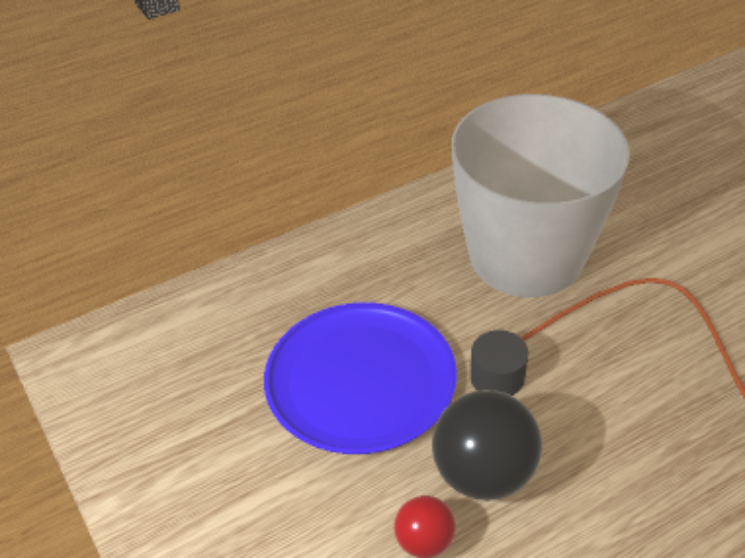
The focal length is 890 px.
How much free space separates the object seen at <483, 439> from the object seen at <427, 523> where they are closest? around 1.2 cm
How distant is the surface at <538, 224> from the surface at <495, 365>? around 10.7 cm
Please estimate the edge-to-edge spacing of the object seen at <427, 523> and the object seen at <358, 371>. around 5.1 cm
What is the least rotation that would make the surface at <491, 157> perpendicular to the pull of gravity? around 81 deg
